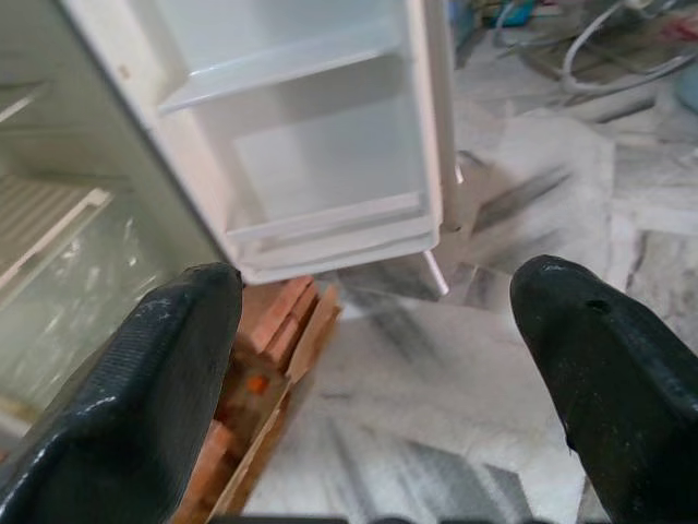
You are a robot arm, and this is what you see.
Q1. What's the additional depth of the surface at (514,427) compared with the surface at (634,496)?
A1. 744 mm

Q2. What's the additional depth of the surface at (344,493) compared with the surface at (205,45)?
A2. 228 mm

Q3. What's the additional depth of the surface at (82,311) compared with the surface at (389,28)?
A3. 204 mm

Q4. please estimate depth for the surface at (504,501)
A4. 735 mm

